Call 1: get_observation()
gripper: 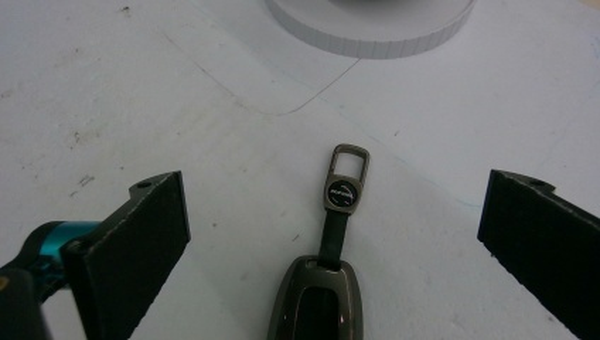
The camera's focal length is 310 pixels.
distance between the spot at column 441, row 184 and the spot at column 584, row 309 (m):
0.112
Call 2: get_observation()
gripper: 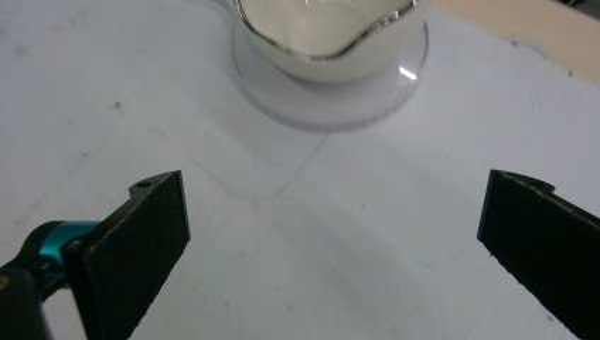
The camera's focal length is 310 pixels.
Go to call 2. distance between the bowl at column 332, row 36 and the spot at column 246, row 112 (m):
0.098
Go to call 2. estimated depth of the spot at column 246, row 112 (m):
0.255
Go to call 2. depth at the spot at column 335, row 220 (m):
0.226
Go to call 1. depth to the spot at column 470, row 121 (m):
0.192
